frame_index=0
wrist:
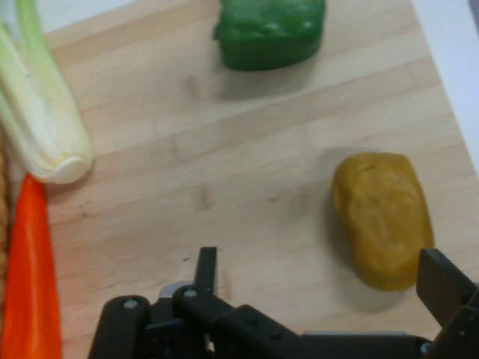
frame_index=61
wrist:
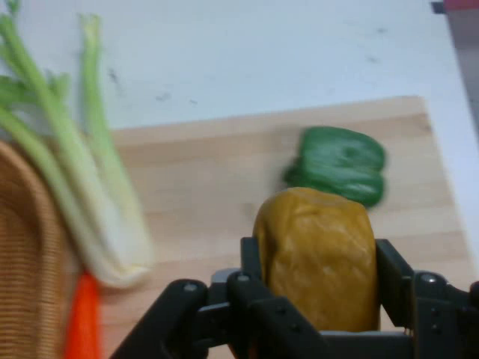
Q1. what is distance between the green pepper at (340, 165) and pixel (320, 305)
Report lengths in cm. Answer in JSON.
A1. {"value_cm": 24.9}

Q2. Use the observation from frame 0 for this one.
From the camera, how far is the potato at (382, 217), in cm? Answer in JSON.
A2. {"value_cm": 29.7}

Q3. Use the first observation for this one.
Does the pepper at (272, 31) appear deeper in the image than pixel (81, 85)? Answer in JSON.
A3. {"value": false}

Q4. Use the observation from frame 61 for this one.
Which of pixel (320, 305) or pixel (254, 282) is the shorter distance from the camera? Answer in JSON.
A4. {"value": "pixel (254, 282)"}

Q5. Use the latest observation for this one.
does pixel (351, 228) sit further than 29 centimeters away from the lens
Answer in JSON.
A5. {"value": false}

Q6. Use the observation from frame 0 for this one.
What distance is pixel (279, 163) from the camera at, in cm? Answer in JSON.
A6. {"value_cm": 36.2}

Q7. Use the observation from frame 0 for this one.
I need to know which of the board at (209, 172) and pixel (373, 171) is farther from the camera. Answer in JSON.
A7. {"value": "board at (209, 172)"}

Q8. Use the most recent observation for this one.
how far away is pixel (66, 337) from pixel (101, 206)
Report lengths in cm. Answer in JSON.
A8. {"value_cm": 11.4}

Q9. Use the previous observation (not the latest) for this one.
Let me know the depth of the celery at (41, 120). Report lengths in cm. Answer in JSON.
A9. {"value_cm": 37.8}

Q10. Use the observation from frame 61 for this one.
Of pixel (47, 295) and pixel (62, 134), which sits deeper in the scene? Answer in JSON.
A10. {"value": "pixel (62, 134)"}

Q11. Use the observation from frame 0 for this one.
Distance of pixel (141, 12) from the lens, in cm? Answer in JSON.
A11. {"value_cm": 42.0}

